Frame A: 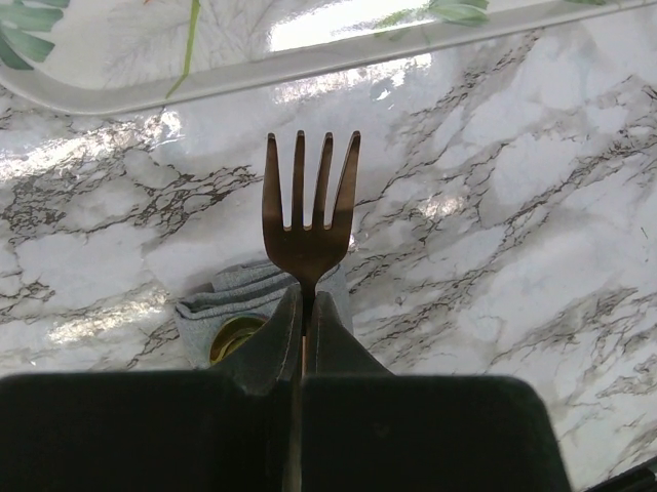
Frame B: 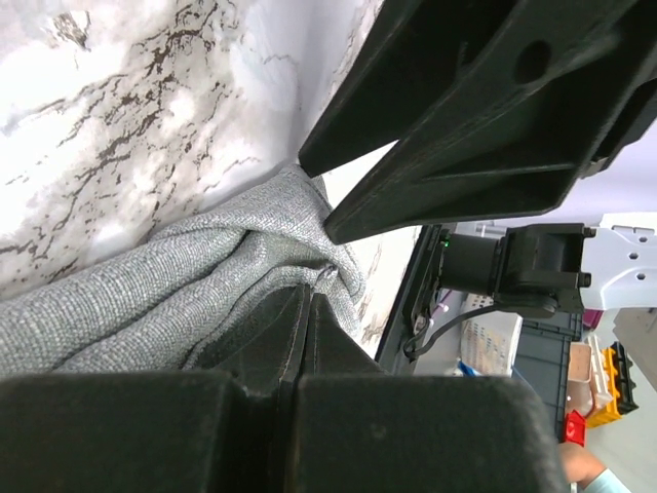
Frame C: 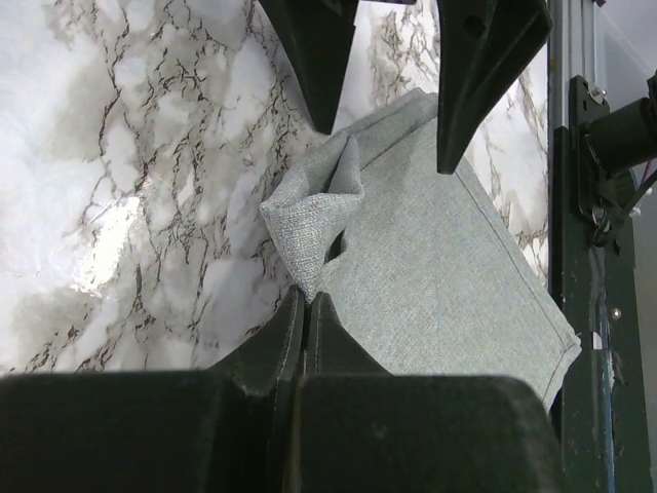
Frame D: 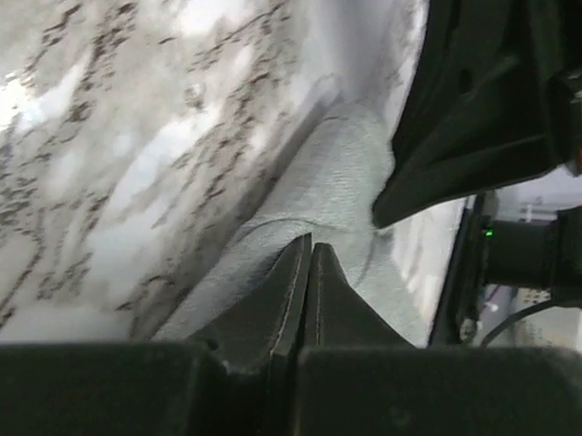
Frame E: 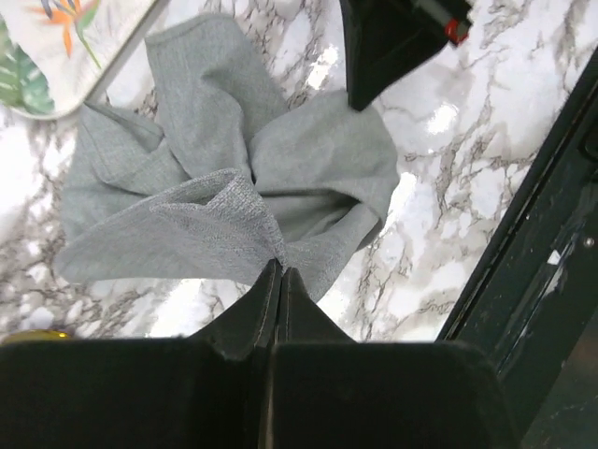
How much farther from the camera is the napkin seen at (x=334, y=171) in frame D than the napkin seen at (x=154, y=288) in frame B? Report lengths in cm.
7.4 centimeters.
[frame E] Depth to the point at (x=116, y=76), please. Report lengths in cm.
35.8 centimeters.
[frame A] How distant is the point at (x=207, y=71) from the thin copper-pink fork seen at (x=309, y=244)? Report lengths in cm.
11.7 centimeters.
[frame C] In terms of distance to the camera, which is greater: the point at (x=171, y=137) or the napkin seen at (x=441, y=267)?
The napkin seen at (x=441, y=267).
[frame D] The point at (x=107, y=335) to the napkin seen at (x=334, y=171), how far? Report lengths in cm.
8.8 centimeters.
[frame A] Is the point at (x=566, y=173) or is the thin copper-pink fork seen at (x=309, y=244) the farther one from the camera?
The point at (x=566, y=173).
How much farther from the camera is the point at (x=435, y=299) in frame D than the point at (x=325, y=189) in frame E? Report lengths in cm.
8.6 centimeters.
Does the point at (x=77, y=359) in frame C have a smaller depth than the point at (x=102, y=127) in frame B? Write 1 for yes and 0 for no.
0
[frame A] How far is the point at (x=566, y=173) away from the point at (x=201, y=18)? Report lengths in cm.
23.7 centimeters.
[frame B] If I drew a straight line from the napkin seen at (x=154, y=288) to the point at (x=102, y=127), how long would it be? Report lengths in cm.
3.9 centimeters.
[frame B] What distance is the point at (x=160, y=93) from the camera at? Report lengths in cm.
10.3 centimeters.
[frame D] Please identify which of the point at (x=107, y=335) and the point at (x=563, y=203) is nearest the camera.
The point at (x=107, y=335).
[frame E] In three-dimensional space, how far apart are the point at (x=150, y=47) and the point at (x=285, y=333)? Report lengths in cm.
37.0 centimeters.
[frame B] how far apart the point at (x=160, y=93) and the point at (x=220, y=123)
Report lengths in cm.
2.3 centimeters.
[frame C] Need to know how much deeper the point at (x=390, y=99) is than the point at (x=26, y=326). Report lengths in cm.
14.5 centimeters.
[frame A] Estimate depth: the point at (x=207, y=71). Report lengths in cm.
18.9 centimeters.
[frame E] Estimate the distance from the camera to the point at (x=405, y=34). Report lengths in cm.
23.7 centimeters.
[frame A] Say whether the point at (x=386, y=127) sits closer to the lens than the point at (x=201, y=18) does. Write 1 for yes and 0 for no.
0
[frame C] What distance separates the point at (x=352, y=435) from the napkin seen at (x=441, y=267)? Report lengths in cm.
25.7 centimeters.
